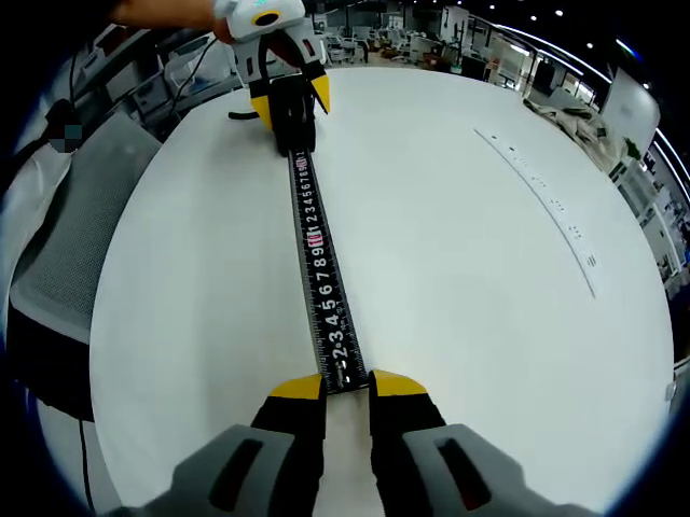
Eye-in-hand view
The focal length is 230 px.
> Can you measure pixel [344, 268] to the blade at pixel [318, 270]?
A) 1.0 cm
B) 0.2 cm
C) 2.1 cm
D) 0.5 cm
C
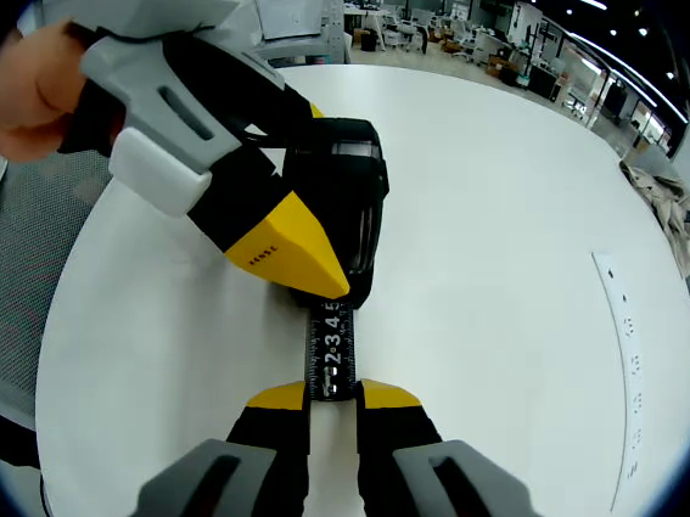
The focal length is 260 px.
> Can you measure the case at pixel [349, 209] to pixel [404, 58]?
A) 400.3 cm
B) 216.5 cm
A
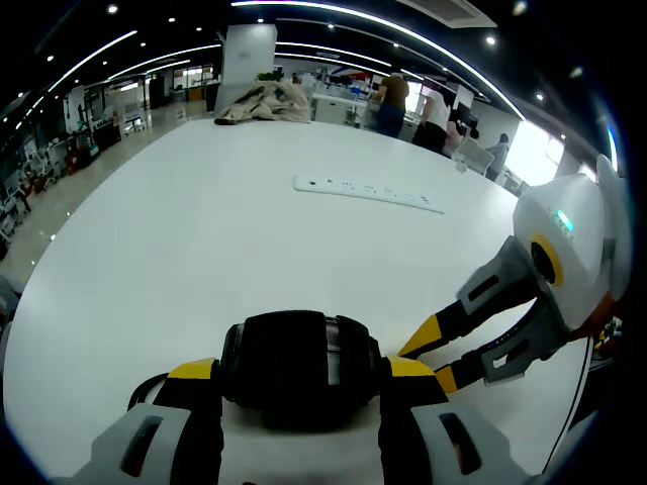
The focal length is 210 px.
> Can you measure the black tape measure at pixel [301, 356] to pixel [402, 85]?
A) 303.0 cm
B) 465.8 cm
A
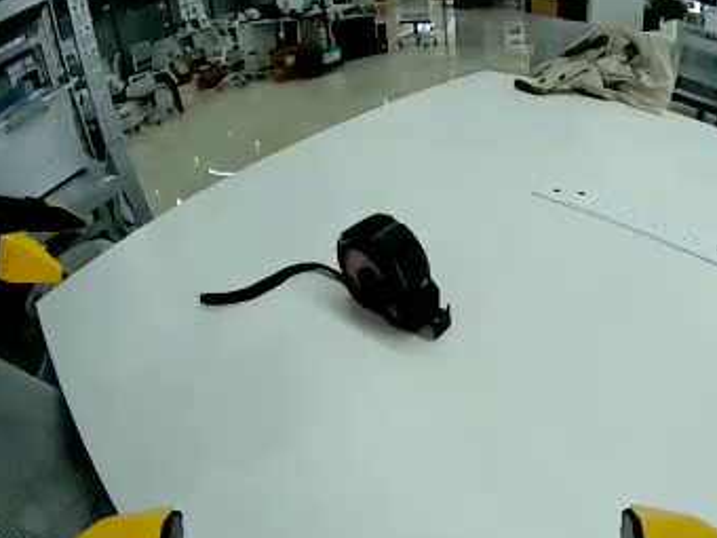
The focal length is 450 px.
> Can you measure the tape measure at pixel [395, 273] to pixel [705, 55]?
A) 213.8 cm
B) 311.1 cm
B
